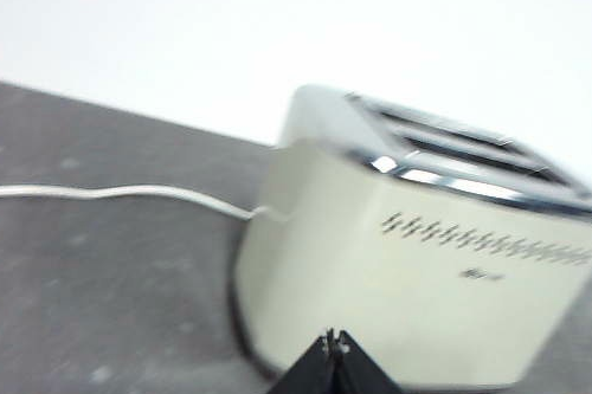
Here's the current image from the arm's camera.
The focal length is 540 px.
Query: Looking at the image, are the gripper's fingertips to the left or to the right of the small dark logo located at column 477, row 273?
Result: left
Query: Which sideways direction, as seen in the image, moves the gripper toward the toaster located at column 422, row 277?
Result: right
